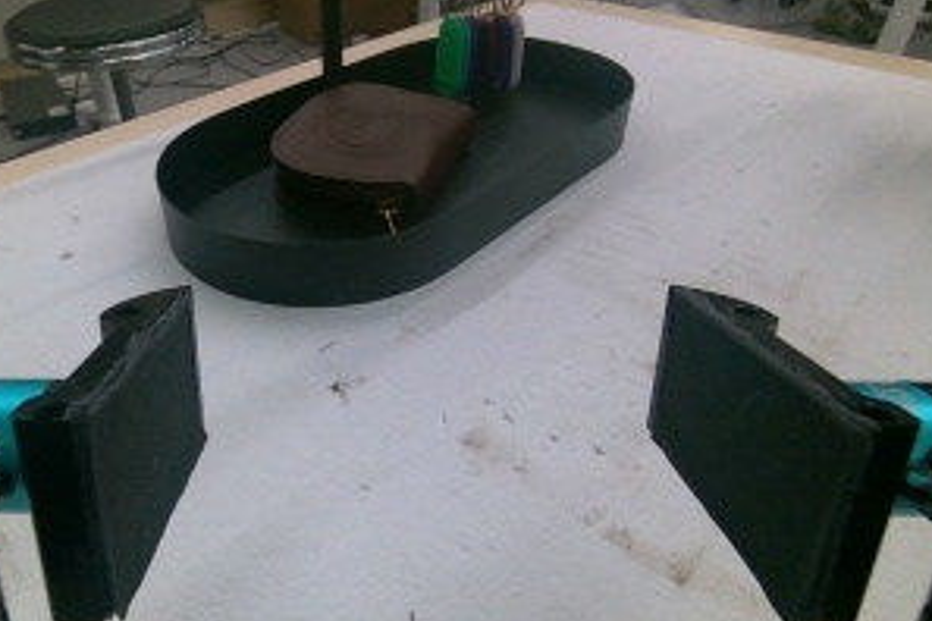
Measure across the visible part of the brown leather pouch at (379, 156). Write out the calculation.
Physical span ≈ 9.1 cm
Edge pixels: (271, 141), (454, 167)
Span in pixels = sqrt((454 - 271)^2 + (167 - 141)^2) = 185 px
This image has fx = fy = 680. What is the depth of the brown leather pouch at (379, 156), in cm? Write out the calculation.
Distance from the camera = focal length * physical span / span in pixels = 680 * 9.1 / 185 = 33.4 cm
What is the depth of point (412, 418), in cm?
23.0
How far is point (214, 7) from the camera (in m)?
2.581
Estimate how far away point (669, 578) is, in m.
0.182
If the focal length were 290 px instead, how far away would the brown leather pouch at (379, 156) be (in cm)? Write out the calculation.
Distance from the camera = focal length * physical span / span in pixels = 290 * 9.1 / 185 = 14.3 cm
